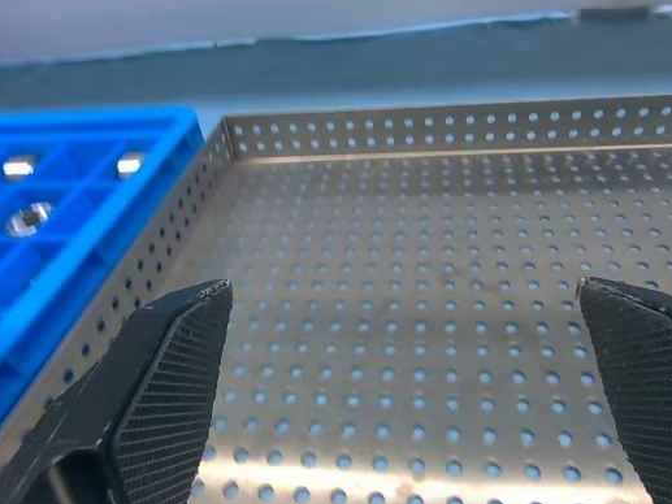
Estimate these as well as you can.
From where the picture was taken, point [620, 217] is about 34 cm away.
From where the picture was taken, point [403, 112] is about 41 cm away.
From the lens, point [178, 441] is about 8 cm away.
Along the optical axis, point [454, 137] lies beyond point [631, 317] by 33 cm.
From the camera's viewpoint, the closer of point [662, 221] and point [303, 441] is point [303, 441].
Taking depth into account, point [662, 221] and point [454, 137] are 16 cm apart.
